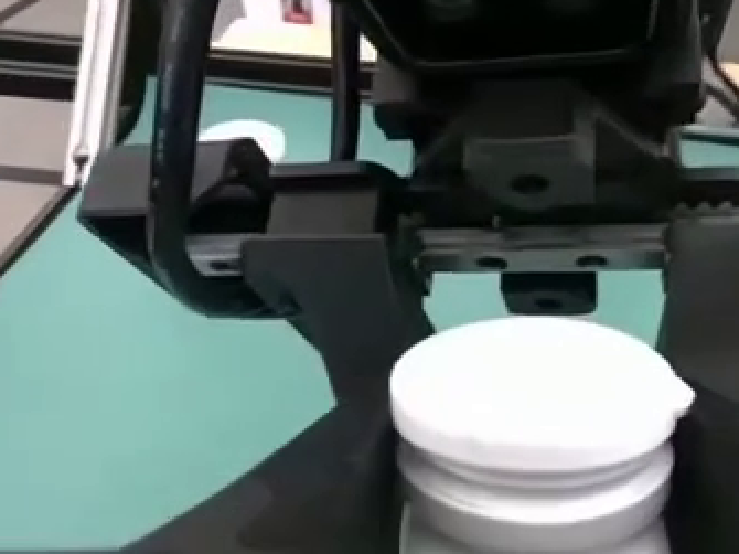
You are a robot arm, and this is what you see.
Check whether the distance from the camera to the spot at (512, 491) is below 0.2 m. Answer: yes
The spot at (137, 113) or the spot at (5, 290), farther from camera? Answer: It's the spot at (137, 113).
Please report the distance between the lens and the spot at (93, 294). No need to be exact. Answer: 0.39 m from the camera.
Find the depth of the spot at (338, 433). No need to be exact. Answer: Roughly 0.09 m from the viewpoint.
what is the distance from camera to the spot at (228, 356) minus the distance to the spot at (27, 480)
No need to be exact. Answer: Approximately 0.05 m.
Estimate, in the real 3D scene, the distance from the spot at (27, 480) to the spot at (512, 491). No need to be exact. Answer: They're about 0.28 m apart.
